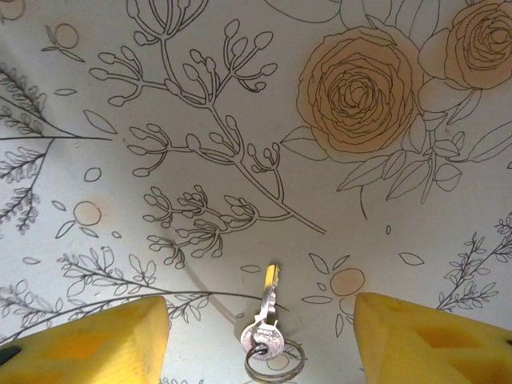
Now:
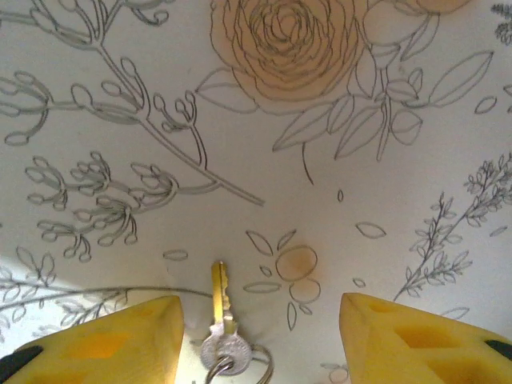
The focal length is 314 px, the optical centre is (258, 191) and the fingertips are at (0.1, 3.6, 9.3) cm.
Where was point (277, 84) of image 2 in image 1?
[345, 139]
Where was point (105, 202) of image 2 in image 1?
[200, 223]
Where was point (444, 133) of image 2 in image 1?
[479, 183]
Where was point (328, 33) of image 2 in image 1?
[389, 101]
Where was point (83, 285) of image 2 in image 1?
[175, 287]
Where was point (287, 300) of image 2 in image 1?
[337, 311]
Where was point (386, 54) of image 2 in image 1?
[435, 119]
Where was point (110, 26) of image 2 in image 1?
[221, 92]
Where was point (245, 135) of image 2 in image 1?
[316, 178]
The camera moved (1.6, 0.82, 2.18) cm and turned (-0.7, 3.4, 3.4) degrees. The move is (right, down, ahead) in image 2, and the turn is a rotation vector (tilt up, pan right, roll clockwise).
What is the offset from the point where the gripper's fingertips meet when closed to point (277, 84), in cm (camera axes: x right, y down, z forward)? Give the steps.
In image 1: (345, 139)
Lens distortion: small
With the camera's turn undone = (345, 139) rotated by (0.7, -3.4, -3.4) degrees = (322, 131)
Disparity in y = 131 − 84 = 47 px
Pixels from centre = 131 − 191 = -60 px
Depth = (focal length × move down − pixels from centre × move ahead) / disparity = (314 × 0.82 − (-60) × 2.18) / 47 = (257.48 − (-130.8)) / 47 = 388.28 / 47 = 8.3 cm
Right of the camera = (x − centre x) × depth / focal length = (277 − 258) × 8.3 / 314 = 0.5 cm
Down from the camera = (y − centre y) × depth / focal length = (84 − 191) × 8.3 / 314 = -2.8 cm
From the fingertips = (right, down, depth) − fingertips = (0.5, -2.8, 8.3) − (0.1, 3.6, 9.3) = (0.4, -6.4, -1.0) cm
Would the fingertips close on that exact spot? no
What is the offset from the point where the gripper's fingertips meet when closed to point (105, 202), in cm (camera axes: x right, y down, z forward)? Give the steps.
In image 1: (200, 223)
Lens distortion: small
With the camera's turn undone = (200, 223) rotated by (0.7, -3.4, -3.4) degrees = (183, 223)
Disparity in x = 183 − 105 = 78 px
Pixels from centre = 183 − 258 = -75 px
Depth = (focal length × move right − pixels from centre × move ahead) / disparity = (314 × 1.6 − (-75) × 2.18) / 78 = (502.4 − (-163.5)) / 78 = 665.9 / 78 = 8.5 cm
Right of the camera = (x − centre x) × depth / focal length = (105 − 258) × 8.5 / 314 = -4.1 cm
Down from the camera = (y − centre y) × depth / focal length = (202 − 191) × 8.5 / 314 = 0.3 cm
From the fingertips = (right, down, depth) − fingertips = (-4.1, 0.3, 8.5) − (0.1, 3.6, 9.3) = (-4.2, -3.3, -0.8) cm
Would the fingertips close on that exact spot? no
